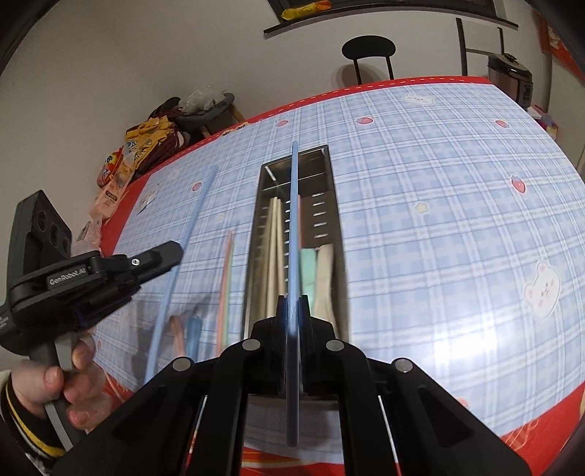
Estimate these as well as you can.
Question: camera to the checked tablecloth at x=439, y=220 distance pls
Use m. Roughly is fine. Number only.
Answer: 0.20

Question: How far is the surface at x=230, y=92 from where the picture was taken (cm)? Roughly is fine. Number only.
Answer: 104

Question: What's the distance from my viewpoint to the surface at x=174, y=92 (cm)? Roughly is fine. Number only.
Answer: 100

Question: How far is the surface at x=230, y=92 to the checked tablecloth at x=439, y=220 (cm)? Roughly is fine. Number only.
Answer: 128

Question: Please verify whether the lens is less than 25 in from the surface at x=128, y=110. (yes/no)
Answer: No

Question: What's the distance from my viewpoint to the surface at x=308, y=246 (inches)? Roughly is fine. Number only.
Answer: 10

